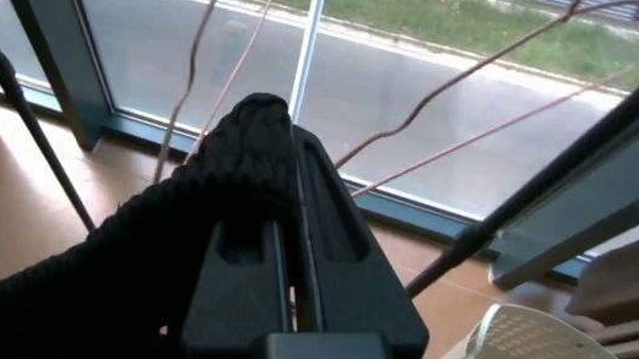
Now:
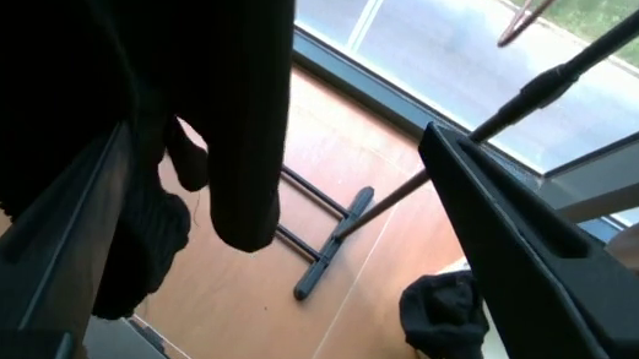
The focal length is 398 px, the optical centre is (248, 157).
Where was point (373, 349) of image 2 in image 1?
out of view
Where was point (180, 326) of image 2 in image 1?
out of view
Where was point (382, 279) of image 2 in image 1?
out of view
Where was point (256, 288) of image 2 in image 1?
out of view
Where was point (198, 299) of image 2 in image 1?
out of view
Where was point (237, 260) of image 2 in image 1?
out of view
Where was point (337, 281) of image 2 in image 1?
out of view
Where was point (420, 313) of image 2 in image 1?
out of view
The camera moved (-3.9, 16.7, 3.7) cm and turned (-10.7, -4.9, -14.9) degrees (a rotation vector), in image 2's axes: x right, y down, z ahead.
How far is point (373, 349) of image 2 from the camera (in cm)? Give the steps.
In image 1: out of view, so can't triangulate
Depth by eye ≈ 105.8 cm
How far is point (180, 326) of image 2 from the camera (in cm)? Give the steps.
In image 1: out of view, so can't triangulate
Depth by eye ≈ 102.2 cm
